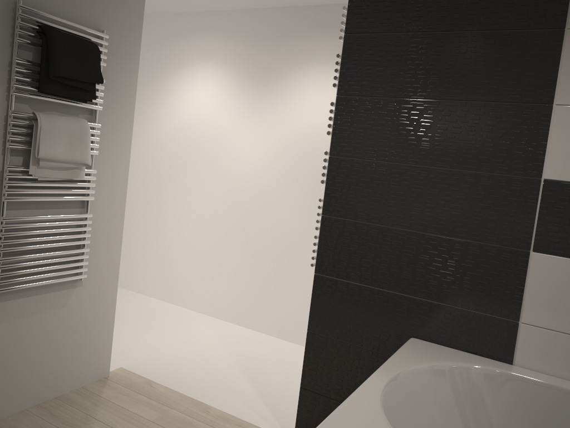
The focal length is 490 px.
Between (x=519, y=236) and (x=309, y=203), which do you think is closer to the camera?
(x=519, y=236)

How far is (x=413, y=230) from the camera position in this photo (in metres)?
2.11

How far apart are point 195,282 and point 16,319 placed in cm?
197

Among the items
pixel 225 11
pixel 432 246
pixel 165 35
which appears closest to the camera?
pixel 432 246

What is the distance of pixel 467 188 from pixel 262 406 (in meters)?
1.65

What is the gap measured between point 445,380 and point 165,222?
307cm

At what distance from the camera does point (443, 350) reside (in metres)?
1.99

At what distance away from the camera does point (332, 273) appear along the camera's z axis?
2296 mm

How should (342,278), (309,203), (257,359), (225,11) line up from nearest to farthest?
(342,278) → (257,359) → (309,203) → (225,11)

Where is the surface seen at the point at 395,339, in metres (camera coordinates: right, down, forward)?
(0.48, 0.62, 2.15)

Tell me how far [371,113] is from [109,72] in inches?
54.6

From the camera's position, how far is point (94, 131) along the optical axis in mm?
2495

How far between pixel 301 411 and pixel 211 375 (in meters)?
0.86

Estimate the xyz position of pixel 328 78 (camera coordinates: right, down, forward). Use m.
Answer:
(0.32, -0.87, 3.60)

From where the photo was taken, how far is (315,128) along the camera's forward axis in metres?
3.66

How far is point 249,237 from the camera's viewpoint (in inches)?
155

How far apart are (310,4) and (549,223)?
2.49m

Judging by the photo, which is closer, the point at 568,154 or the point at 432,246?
the point at 568,154

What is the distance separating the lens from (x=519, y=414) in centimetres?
181

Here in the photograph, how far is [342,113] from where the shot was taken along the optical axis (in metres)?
2.27

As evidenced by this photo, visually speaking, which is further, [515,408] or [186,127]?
[186,127]

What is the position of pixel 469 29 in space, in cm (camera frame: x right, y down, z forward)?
(75, -68, 200)

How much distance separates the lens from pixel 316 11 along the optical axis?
3646 millimetres
